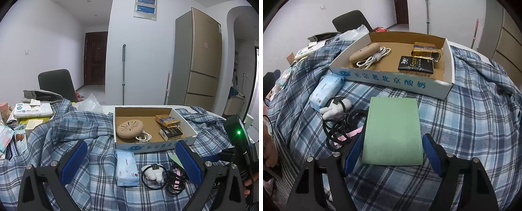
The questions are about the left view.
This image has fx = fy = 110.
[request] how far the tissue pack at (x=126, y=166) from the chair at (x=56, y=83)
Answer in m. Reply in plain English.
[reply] The tissue pack at (x=126, y=166) and the chair at (x=56, y=83) sit about 0.902 m from each other.
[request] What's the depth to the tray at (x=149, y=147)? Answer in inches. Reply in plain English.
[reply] The distance between the lens and the tray at (x=149, y=147) is 9.4 in.
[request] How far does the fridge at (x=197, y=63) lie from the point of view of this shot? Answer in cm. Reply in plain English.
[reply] The range from the camera to the fridge at (x=197, y=63) is 90.9 cm.
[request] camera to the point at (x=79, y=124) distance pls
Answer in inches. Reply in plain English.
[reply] The camera is separated from the point at (x=79, y=124) by 10.6 in.
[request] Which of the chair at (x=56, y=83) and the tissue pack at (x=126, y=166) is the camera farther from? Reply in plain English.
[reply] Of the chair at (x=56, y=83) and the tissue pack at (x=126, y=166), the camera is farther from the chair.
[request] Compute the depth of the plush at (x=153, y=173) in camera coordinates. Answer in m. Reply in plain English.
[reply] The camera sees the plush at (x=153, y=173) at a depth of 0.171 m.
